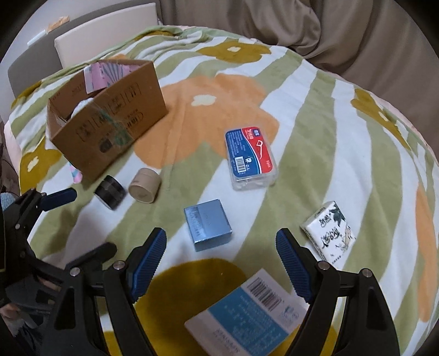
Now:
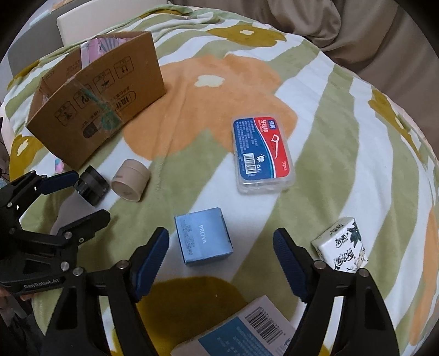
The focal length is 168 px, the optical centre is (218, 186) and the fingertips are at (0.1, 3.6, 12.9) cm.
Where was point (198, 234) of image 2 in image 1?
[203, 219]
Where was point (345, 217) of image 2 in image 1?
[328, 201]
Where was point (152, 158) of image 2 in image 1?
[161, 166]
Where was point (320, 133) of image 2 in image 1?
[300, 135]
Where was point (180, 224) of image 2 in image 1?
[189, 213]
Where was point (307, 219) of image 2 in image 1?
[294, 206]
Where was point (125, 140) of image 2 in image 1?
[136, 154]
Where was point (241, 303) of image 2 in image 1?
[244, 279]
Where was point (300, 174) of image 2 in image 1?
[284, 170]
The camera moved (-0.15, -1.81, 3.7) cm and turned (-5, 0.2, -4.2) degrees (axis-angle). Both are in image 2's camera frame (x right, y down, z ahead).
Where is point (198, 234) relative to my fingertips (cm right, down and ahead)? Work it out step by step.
Match in image 1: (203, 219)
Lens distortion: small
Corrected for the turn = (203, 219) rotated by (5, -0.2, 4.2) degrees = (201, 203)
Shift in y = 203 - 234 = -31 px
Pixels from centre = 203 - 186 = 17 px
Depth = (focal length * move down - pixels from centre * move ahead) / shift = (168 * (-1.81) - 17 * 3.7) / (-31) = (-304.08 - 62.9) / (-31) = -366.98 / (-31) = 11.8 cm
Right of the camera ≈ -1.5 cm
Down from the camera ≈ 3.5 cm
From the fingertips = (right, down, depth) - fingertips = (-1.5, 3.5, 11.8) - (0.1, 3.6, 12.9) = (-1.6, -0.1, -1.1) cm
Between the fingers? yes
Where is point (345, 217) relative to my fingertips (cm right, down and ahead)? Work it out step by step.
Match in image 1: (328, 201)
Lens distortion: too large to triangulate
Depth ≈ 13.0 cm
Right of the camera ≈ 12.7 cm
Down from the camera ≈ 3.1 cm
From the fingertips = (right, down, depth) - fingertips = (12.7, 3.1, 13.0) - (0.1, 3.6, 12.9) = (12.6, -0.5, 0.1) cm
Between the fingers? no
